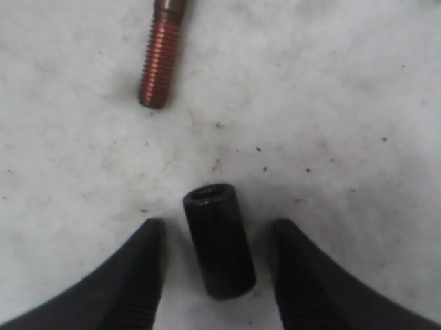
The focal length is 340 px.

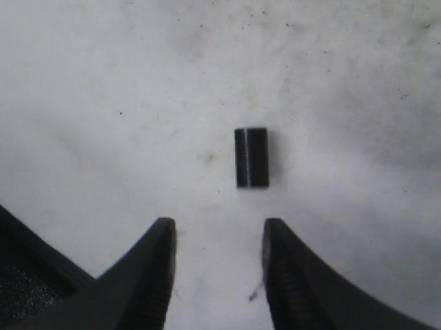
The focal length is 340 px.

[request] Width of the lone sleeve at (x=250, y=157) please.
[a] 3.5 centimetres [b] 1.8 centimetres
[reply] [b] 1.8 centimetres
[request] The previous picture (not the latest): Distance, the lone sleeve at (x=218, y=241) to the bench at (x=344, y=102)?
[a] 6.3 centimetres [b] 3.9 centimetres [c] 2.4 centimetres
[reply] [a] 6.3 centimetres
